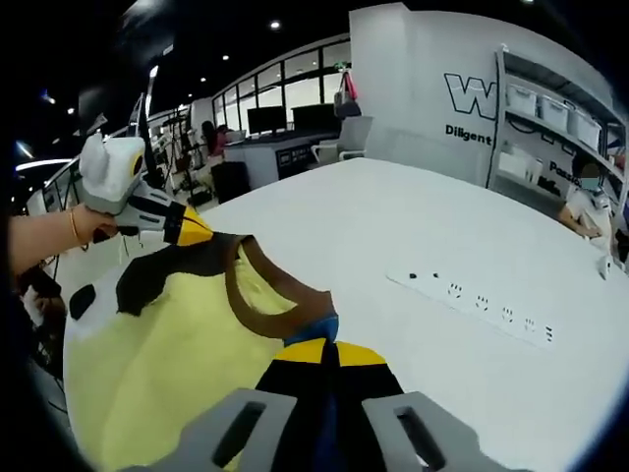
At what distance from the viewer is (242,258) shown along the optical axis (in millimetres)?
200

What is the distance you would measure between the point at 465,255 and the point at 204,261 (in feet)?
1.225

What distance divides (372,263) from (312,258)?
0.084 meters

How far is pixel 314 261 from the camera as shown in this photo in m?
0.284

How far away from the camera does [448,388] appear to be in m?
0.126

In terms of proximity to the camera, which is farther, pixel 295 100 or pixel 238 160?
pixel 295 100

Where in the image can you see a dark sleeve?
[162,275]

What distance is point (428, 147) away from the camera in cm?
73.1

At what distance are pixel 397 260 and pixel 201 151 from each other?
4094 millimetres

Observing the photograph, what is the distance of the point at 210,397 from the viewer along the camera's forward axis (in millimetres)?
124

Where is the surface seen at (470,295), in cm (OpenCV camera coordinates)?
(18.1, 6.3, 21.0)

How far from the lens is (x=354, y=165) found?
0.732m

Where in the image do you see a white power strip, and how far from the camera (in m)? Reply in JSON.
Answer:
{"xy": [482, 306], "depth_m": 0.193}

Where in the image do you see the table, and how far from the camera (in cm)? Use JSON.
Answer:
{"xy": [393, 226], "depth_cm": 35.2}

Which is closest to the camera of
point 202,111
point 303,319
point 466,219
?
point 303,319

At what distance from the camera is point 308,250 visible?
30.5cm

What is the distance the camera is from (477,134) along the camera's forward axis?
59.95 inches

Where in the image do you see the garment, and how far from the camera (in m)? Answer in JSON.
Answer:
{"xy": [167, 364], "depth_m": 0.141}

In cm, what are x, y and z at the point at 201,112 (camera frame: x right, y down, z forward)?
(-362.0, -386.2, 426.4)

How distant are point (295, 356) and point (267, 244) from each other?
0.830 feet

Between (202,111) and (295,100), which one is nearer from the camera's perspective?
(295,100)
